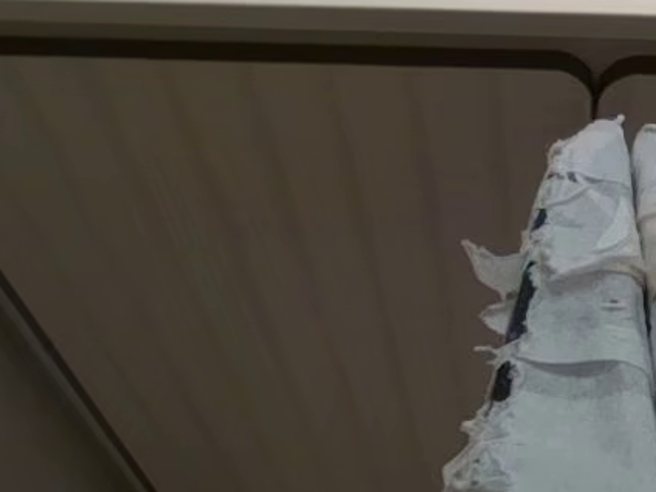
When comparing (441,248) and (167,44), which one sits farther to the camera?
(441,248)

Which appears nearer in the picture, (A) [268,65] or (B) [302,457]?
(A) [268,65]

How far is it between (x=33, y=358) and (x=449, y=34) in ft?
1.792

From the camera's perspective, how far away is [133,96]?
608 millimetres

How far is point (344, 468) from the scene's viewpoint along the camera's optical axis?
3.156ft

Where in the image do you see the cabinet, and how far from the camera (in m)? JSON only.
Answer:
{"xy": [251, 273], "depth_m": 0.728}

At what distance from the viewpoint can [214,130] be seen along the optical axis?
0.616 meters

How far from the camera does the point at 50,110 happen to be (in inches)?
24.95

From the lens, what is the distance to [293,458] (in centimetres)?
96.1

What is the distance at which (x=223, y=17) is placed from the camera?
0.548 m

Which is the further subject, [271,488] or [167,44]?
[271,488]

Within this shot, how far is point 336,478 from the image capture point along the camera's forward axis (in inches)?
38.73

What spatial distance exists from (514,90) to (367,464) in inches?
19.81

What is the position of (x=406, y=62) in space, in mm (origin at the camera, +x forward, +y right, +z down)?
(545, 43, -99)

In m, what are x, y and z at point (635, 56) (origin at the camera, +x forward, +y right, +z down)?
(0.518, 0.164, -0.102)

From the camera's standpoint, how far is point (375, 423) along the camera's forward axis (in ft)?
2.875

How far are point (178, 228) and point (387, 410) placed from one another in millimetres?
261

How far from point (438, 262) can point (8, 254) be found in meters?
0.307
